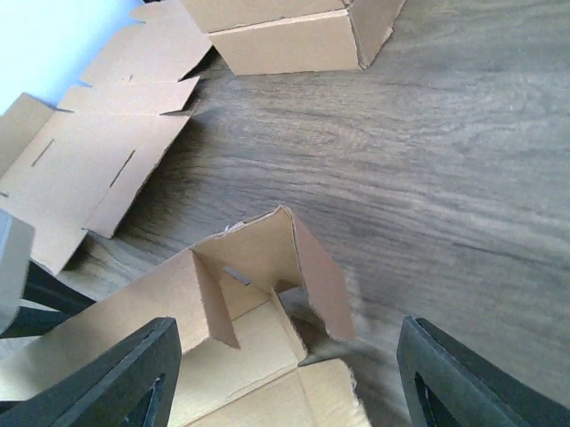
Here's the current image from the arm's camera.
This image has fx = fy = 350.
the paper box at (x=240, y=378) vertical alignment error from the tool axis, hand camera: Down: 137 mm
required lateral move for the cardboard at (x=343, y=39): Right
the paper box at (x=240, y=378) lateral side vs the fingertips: Left
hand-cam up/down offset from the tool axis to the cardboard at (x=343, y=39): Up: 82 mm
